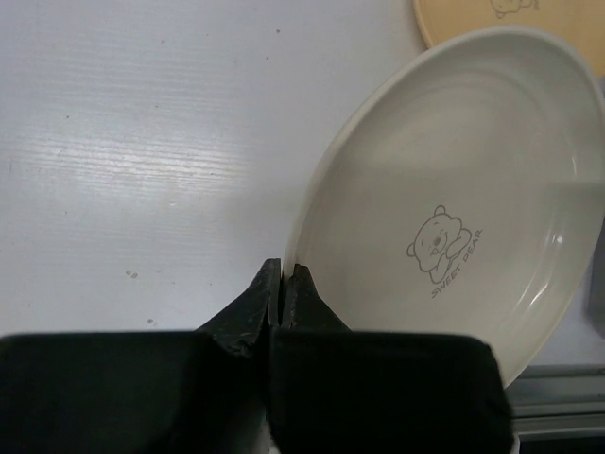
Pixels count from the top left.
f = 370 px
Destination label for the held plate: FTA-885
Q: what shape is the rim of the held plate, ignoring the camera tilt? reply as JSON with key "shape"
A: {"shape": "round"}
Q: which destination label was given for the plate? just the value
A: FTA-885
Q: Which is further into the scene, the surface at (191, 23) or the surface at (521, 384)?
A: The surface at (521, 384)
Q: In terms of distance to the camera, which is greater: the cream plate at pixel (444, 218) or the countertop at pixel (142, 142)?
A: The countertop
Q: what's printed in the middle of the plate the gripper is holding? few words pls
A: a cartoon bear with text
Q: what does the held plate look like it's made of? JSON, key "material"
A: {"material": "plastic"}
